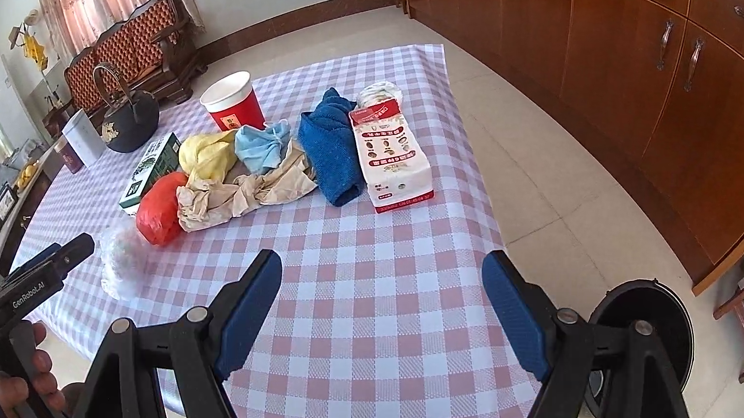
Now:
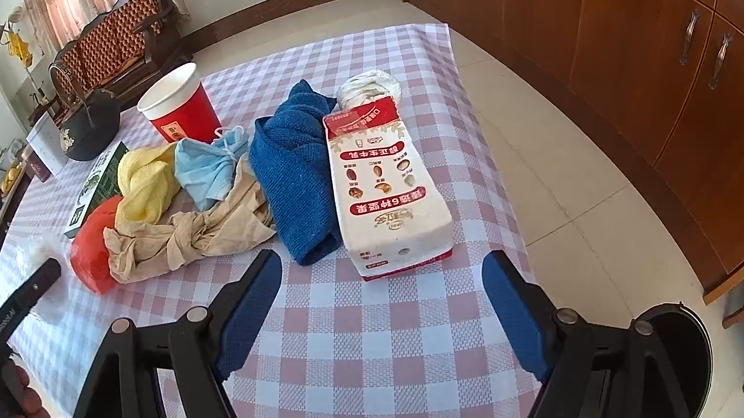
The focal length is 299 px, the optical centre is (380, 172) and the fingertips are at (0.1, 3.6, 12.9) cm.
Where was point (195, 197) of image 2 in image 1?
[252, 167]
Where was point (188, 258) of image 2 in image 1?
[250, 205]
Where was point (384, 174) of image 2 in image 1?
[390, 145]
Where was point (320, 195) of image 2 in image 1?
[348, 159]
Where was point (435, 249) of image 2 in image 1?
[422, 187]
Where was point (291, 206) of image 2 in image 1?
[328, 167]
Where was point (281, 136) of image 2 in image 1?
[322, 122]
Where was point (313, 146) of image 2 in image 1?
[343, 129]
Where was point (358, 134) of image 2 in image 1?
[373, 123]
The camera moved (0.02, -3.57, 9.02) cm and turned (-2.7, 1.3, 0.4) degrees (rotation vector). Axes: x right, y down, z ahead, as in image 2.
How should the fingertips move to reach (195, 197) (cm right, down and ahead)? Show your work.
Match in image 1: (252, 167)
Lens distortion: too large to triangulate
Estimated depth ≈ 19.2 cm
Right of the camera ≈ -13.9 cm
Down from the camera ≈ 1.9 cm
Offset = (right, down, depth) − fingertips = (-13.9, 1.9, 19.2) − (0.1, 3.6, 12.9) = (-14.0, -1.7, 6.3) cm
Is that point where the fingertips would close? no
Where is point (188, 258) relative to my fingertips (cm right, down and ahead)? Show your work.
Match in image 1: (250, 205)
Lens distortion: too large to triangulate
Estimated depth ≈ 15.4 cm
Right of the camera ≈ -12.1 cm
Down from the camera ≈ 5.5 cm
Offset = (right, down, depth) − fingertips = (-12.1, 5.5, 15.4) − (0.1, 3.6, 12.9) = (-12.2, 1.9, 2.5) cm
Is that point where the fingertips would close? no
